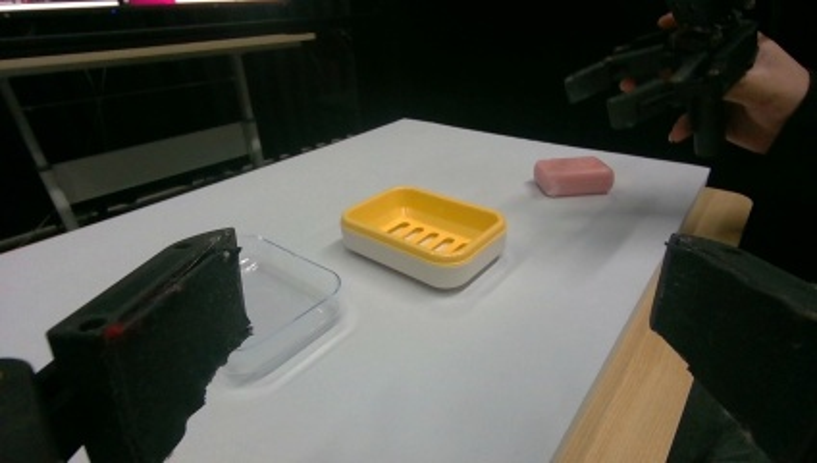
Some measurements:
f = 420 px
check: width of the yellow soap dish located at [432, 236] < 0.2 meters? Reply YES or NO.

YES

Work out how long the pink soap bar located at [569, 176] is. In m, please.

0.082 meters

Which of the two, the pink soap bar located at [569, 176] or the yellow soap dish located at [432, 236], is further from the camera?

the pink soap bar

